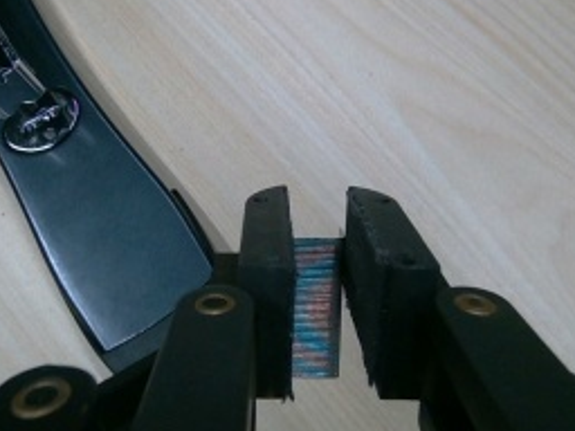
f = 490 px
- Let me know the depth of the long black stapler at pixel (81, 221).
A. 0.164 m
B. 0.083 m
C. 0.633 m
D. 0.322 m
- A
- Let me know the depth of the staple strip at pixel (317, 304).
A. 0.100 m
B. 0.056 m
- A
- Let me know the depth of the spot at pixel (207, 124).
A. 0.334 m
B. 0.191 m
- B
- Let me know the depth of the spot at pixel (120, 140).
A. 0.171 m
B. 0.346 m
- A
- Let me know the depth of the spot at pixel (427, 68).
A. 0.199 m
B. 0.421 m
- A
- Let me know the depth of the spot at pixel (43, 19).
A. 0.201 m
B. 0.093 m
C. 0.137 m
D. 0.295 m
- A
